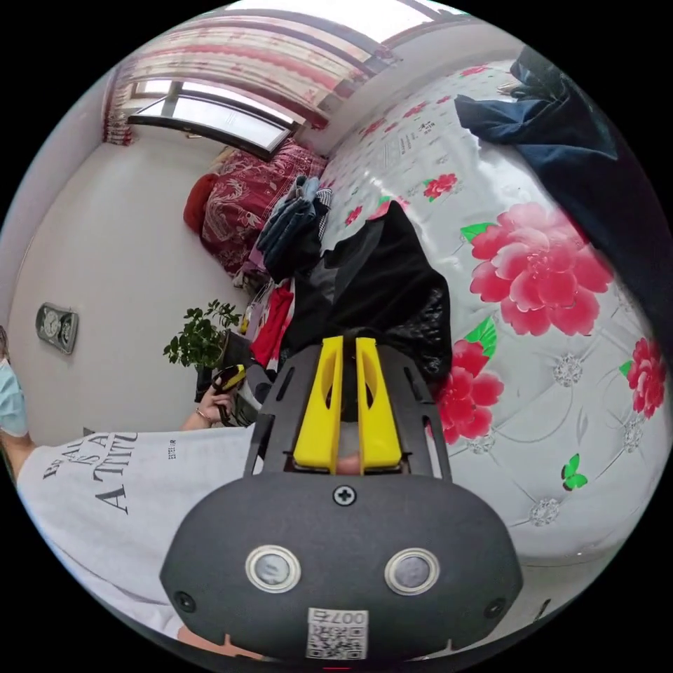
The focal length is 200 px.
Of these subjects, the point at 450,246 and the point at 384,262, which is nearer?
the point at 450,246

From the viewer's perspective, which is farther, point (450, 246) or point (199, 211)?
point (199, 211)

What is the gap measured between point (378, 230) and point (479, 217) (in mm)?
251

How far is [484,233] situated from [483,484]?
0.348 meters

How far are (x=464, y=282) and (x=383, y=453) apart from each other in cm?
28.4

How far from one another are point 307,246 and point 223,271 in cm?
112.5

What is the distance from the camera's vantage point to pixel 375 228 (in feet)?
1.489

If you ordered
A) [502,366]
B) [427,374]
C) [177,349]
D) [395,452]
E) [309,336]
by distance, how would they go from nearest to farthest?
[395,452] < [502,366] < [427,374] < [309,336] < [177,349]

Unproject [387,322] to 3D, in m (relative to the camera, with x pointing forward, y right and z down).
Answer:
(0.322, 0.085, -0.034)

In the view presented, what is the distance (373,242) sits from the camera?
0.444 m

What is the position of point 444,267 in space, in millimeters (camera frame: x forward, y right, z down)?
(281, 177, -122)

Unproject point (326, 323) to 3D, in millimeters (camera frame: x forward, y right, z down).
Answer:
(483, -26, -46)

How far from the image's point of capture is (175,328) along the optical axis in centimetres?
118.1

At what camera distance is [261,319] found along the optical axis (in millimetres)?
1104

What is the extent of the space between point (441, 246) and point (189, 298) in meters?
1.649

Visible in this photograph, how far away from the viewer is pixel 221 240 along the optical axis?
1.214 m

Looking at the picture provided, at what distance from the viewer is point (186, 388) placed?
3.780ft

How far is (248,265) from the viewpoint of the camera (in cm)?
119.0

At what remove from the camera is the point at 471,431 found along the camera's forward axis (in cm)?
18.9

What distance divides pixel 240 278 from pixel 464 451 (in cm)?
160.4

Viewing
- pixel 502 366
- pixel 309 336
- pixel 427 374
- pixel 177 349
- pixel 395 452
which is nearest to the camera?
pixel 395 452

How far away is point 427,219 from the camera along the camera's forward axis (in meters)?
0.334

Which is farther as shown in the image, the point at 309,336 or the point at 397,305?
the point at 309,336
